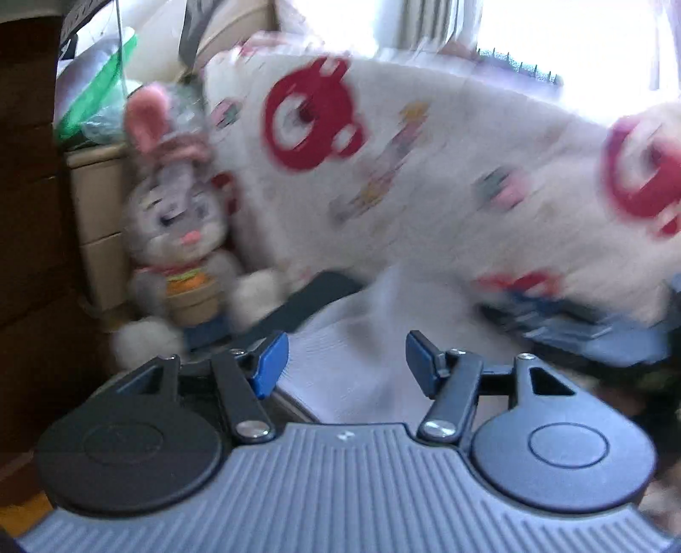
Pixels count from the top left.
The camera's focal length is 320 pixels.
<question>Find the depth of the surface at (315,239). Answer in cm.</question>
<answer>Approx. 53.8 cm.</answer>
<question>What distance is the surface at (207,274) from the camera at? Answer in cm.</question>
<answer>Approx. 55.5 cm.</answer>
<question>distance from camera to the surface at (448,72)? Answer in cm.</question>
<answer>Approx. 42.5 cm.</answer>
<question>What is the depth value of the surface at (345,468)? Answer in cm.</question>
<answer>Approx. 5.0 cm.</answer>
